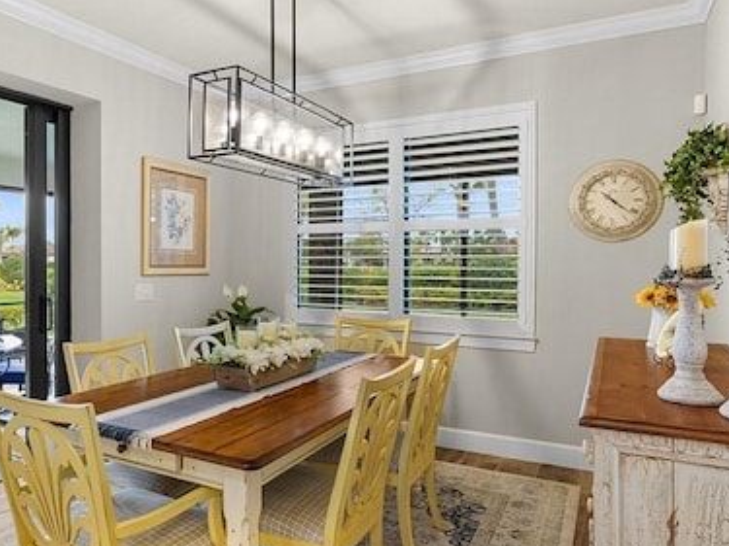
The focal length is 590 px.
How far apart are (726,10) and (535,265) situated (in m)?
1.66

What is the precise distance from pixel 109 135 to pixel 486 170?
99.5 inches

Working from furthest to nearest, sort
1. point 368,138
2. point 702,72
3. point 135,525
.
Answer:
point 368,138 → point 702,72 → point 135,525

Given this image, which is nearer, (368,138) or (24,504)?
(24,504)

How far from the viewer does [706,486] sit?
1.47 metres

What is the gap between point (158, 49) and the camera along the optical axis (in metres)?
3.79

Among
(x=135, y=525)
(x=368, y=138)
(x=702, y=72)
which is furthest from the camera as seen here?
(x=368, y=138)

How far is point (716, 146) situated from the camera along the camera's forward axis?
291cm

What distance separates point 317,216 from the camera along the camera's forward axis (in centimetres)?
466

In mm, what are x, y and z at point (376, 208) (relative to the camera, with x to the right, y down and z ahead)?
(67, -483, 4484)

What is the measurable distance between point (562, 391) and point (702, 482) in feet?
8.49

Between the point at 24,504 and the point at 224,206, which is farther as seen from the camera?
the point at 224,206

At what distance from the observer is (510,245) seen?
4.13 metres

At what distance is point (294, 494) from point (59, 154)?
2.76m

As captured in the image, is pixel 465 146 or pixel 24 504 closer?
pixel 24 504

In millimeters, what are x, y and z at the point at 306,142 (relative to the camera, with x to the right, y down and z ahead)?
(-303, -659, 2966)

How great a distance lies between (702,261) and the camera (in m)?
1.92

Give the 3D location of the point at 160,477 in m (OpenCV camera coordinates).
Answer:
(-0.82, 0.82, 2.31)

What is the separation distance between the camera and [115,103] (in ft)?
12.0

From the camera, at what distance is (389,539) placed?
2.92 metres

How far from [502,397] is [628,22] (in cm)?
243

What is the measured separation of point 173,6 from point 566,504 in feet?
11.4

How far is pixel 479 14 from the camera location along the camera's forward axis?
3554 mm
